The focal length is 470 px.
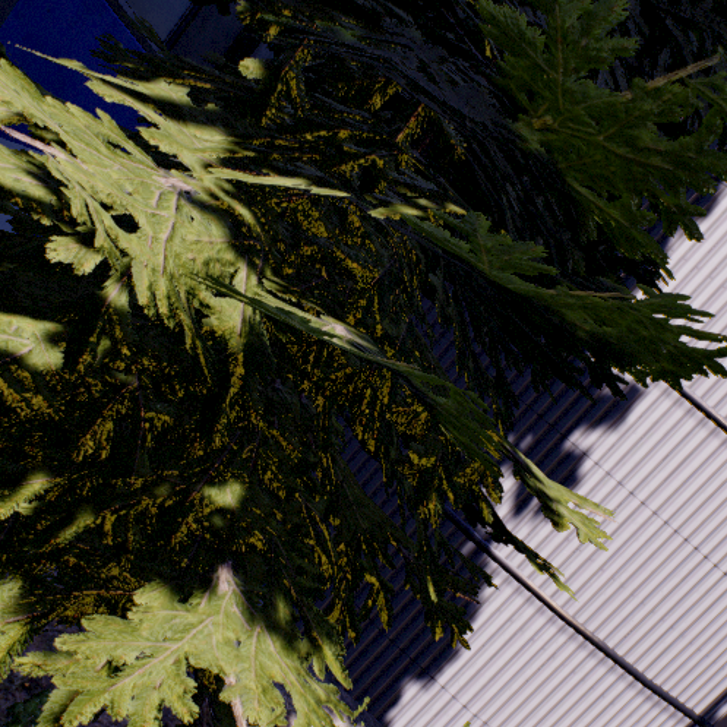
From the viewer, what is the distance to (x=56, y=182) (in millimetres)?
3542

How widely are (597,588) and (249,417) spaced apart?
5212mm

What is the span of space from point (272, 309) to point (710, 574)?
7014 mm

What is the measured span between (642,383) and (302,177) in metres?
3.04

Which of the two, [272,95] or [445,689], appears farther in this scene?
[445,689]

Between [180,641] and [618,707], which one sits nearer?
[180,641]

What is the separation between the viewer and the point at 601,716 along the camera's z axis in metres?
6.31

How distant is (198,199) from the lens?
261 cm

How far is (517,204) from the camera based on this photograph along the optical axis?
4.17 metres

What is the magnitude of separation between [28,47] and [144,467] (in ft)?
20.9

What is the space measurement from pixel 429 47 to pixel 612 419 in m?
4.95

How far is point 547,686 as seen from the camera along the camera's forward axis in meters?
6.22

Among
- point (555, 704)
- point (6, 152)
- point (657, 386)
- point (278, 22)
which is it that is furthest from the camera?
point (555, 704)

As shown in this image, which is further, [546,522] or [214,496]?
[546,522]

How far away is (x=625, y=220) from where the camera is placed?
2838 mm

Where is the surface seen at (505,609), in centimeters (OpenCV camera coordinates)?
(185, 321, 614)

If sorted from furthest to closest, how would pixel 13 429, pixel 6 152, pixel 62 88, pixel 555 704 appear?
pixel 62 88 → pixel 555 704 → pixel 13 429 → pixel 6 152

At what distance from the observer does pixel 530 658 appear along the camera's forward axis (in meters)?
6.15

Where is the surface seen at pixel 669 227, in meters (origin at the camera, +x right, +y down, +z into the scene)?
(1.70, -0.76, 2.61)

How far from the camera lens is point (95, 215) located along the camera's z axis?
1.47 metres

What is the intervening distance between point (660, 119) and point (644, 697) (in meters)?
7.35

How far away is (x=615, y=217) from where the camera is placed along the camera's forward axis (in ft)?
9.52

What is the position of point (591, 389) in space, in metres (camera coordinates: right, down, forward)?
(2.87, 0.33, 5.92)
